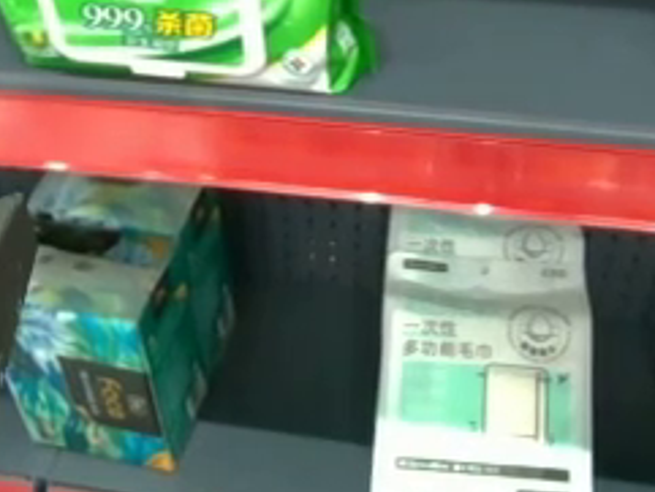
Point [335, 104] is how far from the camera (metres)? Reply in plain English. From the lens, point [335, 104] is about 0.436 metres away.
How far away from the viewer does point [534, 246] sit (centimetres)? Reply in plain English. The distance from the camera to point [534, 246] is 74.0 centimetres.
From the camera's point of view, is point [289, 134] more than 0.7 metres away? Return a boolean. false
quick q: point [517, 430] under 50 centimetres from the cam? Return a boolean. false
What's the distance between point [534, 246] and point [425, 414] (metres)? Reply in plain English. The distance from point [534, 246] to point [425, 414] is 0.169 metres.
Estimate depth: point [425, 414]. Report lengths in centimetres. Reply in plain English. Point [425, 414] is at a depth of 68.2 centimetres.
